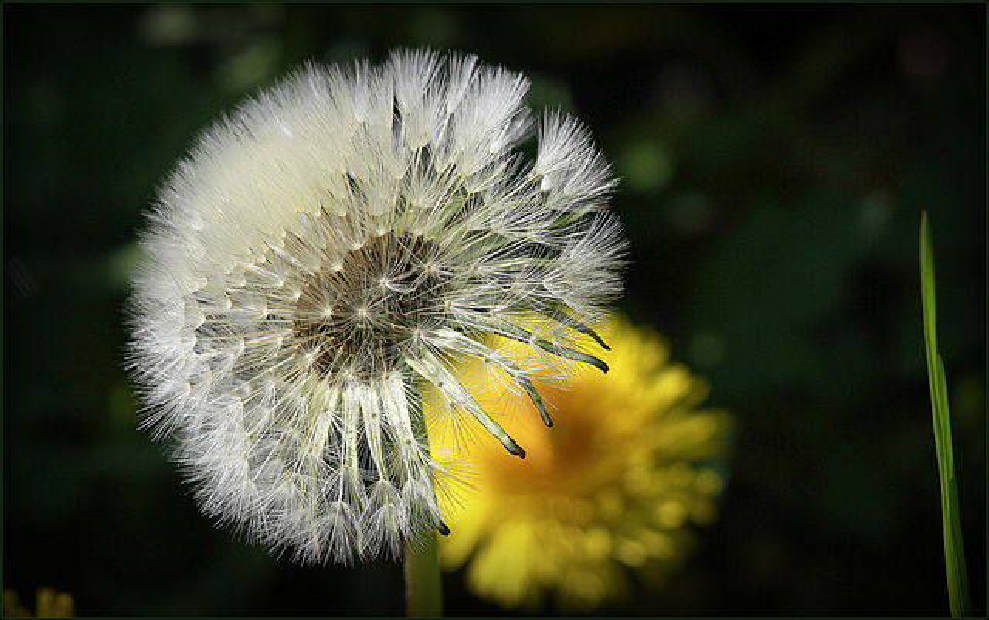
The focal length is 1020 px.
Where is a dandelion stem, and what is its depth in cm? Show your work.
Pixel: (422, 554)
Endpoints: (419, 399), (424, 616)
Size in the image = sqrt((424 - 419)^2 + (616 - 399)^2) = 217 px
True size: about 2.0 cm
Depth = focal length * true size / size in the image = 1020 * 2.0 / 217 = 9.4 cm
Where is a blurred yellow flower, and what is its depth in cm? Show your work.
Pixel: (584, 478)
Endpoints: (445, 568), (705, 385)
Size in the image = sqrt((705 - 445)^2 + (568 - 385)^2) = 318 px
True size: about 3.9 cm
Depth = focal length * true size / size in the image = 1020 * 3.9 / 318 = 12.5 cm
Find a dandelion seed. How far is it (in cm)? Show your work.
Pixel: (362, 292)
Endpoints: (195, 492), (524, 79)
Size in the image = sqrt((524 - 195)^2 + (492 - 79)^2) = 528 px
True size: about 4.8 cm
Depth = focal length * true size / size in the image = 1020 * 4.8 / 528 = 9.3 cm
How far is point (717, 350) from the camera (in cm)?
13.8
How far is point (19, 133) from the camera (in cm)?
15.0
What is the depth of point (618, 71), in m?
0.159
